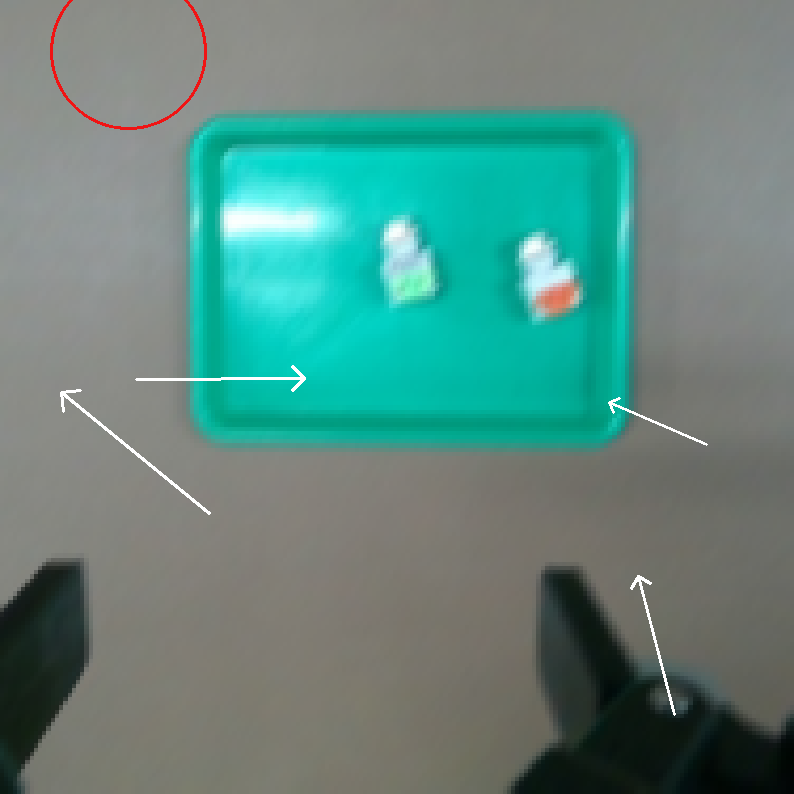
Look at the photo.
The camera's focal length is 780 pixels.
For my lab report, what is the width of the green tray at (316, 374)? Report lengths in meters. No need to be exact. About 0.34 metres.
